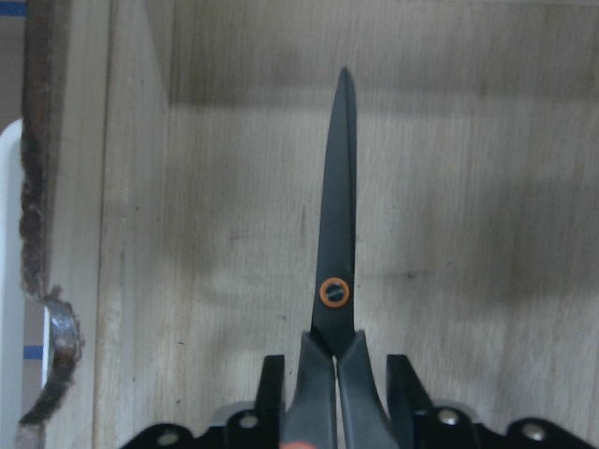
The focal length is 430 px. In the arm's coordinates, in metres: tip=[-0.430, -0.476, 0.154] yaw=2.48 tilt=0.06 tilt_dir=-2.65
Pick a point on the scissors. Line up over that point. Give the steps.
Scissors: at (334, 224)
Spot straight below the gripper: (335, 381)
Gap right in the image ≈ -0.001 m
Gap up in the image ≈ 0.058 m
Image right, in the arm's axes = (cos(yaw), sin(yaw)) = (cos(2.48), sin(2.48)) = (-0.789, 0.614)
Image up, in the arm's axes = (-sin(yaw), cos(yaw)) = (-0.614, -0.789)
Move = gap right * image right + gap up * image up = -0.001 * (-0.789, 0.614) + 0.058 * (-0.614, -0.789) = (-0.035, -0.046) m
Target = tip + move = (-0.430, -0.476) + (-0.035, -0.046) = (-0.465, -0.522) m
Distance to move = sqrt((-0.035)^2 + (-0.046)^2) = 0.058 m
Lined up to begin with (within 0.02 m)? 0.058 >= 0.02, so no
